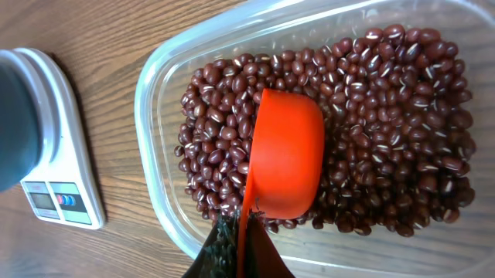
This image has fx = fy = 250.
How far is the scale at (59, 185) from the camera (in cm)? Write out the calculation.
Actual size ≈ 21.5 cm
Opposite edges: (24, 48), (69, 225)
Size in the image = √((69 − 24)² + (225 − 48)²) = 183 px
Distance = focal length × actual size ÷ size in the image = 250 × 21.5 ÷ 183 = 29.4 cm
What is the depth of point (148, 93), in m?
0.13
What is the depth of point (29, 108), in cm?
25.0
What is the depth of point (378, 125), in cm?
11.4
